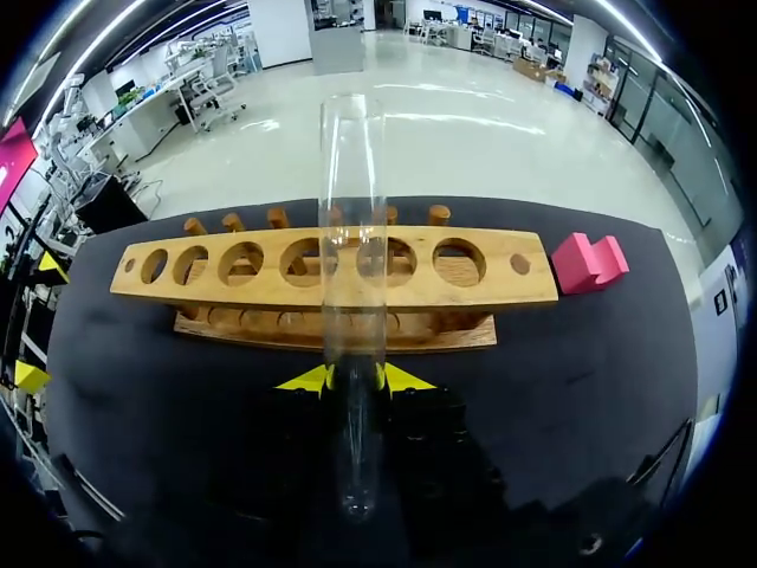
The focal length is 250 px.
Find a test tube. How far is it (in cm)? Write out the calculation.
Position in the image: (353, 200)
Opposite edges: (322, 308), (386, 308)
Apparent size = 386 - 322 = 64 px
Actual size ~ 2.1 cm
Distance from the camera = focal length * actual size / apparent size = 250 * 2.1 / 64 = 8.2 cm
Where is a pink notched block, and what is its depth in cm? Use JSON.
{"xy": [576, 269], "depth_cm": 15.1}
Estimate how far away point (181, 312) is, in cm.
15.2
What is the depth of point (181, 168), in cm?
166.3
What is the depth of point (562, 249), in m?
0.167
